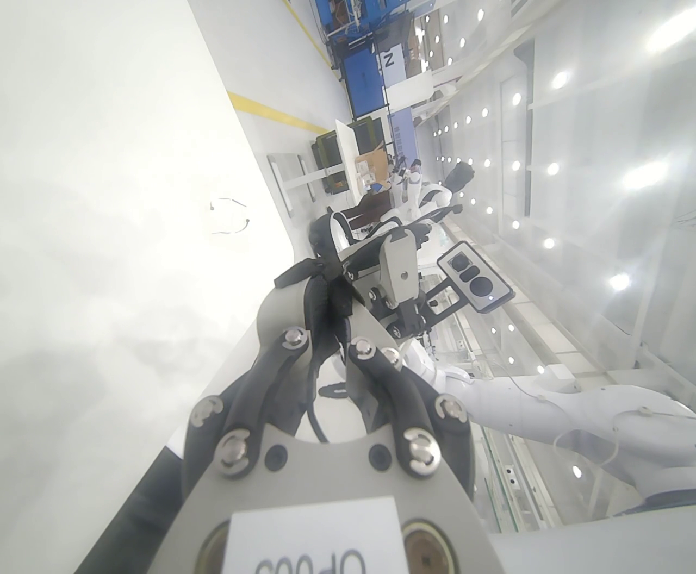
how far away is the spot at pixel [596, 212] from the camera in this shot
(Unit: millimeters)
4672 mm.

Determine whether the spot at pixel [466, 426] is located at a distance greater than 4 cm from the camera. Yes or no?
Yes.

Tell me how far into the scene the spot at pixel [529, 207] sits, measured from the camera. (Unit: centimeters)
587 cm.

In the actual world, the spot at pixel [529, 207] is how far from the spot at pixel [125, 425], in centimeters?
775 cm.

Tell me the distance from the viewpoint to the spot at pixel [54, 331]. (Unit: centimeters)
18 cm.

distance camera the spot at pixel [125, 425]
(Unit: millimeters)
208 mm.

